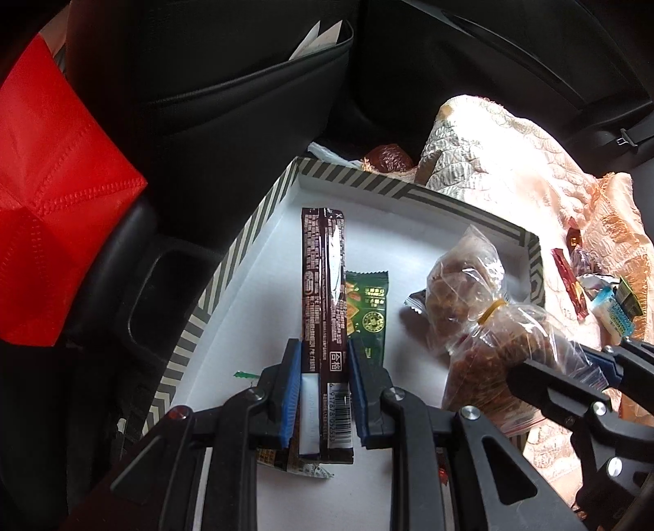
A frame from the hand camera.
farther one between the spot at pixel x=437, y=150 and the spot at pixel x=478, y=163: the spot at pixel x=437, y=150
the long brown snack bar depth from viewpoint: 13 cm
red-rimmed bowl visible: NO
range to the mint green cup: mint green cup not visible
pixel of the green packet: x=370, y=311
